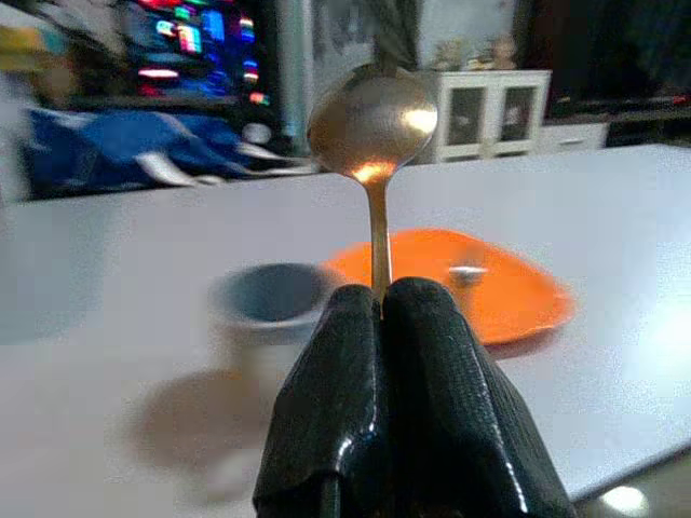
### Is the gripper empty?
No, it's holding something.

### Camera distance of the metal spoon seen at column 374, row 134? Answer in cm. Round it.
13

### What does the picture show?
A black gripper holds a metal spoon upright over a pale table with a cup and an orange plate on it, with a cluttered room behind.

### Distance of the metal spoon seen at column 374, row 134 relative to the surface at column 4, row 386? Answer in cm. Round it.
32

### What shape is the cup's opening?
The cup's opening is round.

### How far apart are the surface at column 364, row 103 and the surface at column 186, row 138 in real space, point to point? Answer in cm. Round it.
80

